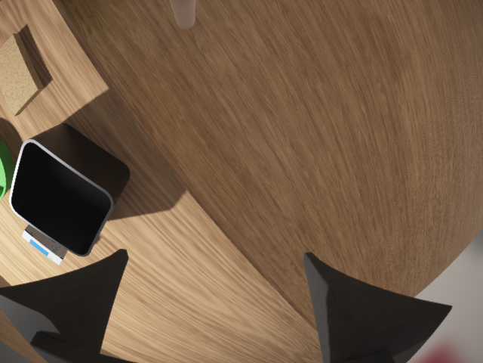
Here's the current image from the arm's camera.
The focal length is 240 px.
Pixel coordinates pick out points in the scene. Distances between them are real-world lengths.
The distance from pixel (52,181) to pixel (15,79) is 163 mm.
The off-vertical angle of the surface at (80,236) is 0°.
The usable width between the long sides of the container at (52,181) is 110 mm.
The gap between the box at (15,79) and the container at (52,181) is 56 mm.
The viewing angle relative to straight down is 27°.
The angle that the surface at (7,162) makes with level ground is 79°.
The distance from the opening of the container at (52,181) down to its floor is 78 mm.
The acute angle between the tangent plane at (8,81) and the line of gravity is 90°.
